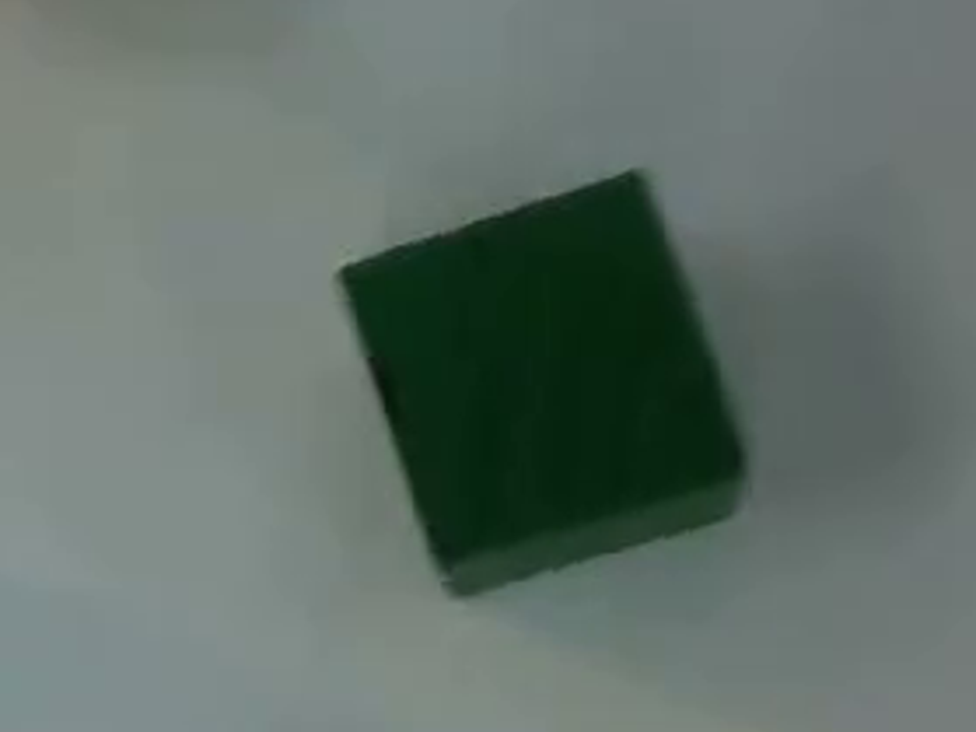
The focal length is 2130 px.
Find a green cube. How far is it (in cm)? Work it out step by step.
Pixel: (540, 380)
Endpoints: (393, 437), (709, 334)
Size in the image = sqrt((709 - 393)**2 + (437 - 334)**2) = 332 px
Actual size ~ 4.8 cm
Depth = focal length * actual size / size in the image = 2130 * 4.8 / 332 = 30.8 cm
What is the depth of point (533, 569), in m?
0.35
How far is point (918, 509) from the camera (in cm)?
35.0
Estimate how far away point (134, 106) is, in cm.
38.1
